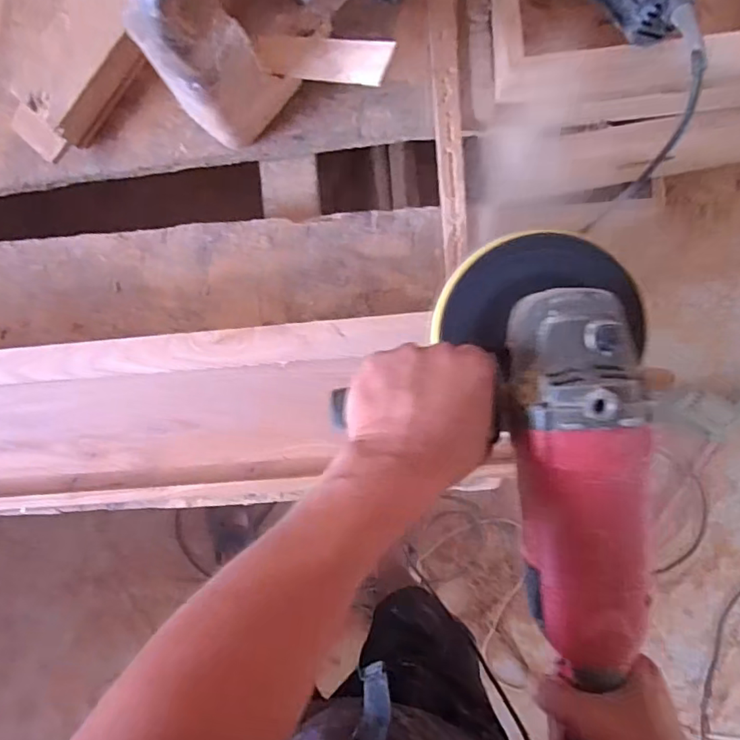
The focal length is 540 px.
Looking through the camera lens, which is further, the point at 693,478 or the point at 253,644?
the point at 693,478

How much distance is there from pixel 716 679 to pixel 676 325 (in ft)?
2.891

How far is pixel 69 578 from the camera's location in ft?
4.548

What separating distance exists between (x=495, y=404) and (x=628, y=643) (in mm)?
186

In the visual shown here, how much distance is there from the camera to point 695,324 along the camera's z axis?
124.7cm

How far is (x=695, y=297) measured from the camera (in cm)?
125.3

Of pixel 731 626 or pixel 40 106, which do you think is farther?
pixel 731 626

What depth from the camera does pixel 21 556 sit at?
4.521ft

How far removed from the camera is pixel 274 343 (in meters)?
0.477

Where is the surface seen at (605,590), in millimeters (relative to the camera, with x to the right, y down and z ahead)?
(155, 149, 372)

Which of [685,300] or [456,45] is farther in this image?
[685,300]

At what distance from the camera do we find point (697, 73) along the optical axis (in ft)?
1.643

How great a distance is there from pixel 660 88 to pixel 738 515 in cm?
111.2

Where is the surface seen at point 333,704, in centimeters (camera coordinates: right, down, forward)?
(-3.8, 33.3, 51.6)

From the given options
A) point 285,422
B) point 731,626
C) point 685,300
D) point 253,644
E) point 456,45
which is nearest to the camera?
point 253,644

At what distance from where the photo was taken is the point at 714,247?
1.334 meters

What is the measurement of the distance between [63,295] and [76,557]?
3.565 feet

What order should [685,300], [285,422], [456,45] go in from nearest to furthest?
[285,422] < [456,45] < [685,300]

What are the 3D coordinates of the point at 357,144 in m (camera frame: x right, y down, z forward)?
(-0.017, -0.237, 0.587)

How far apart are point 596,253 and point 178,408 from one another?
37.8 cm

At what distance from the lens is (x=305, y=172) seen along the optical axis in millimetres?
612

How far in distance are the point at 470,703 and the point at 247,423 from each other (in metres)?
0.423

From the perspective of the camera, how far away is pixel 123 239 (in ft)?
1.871
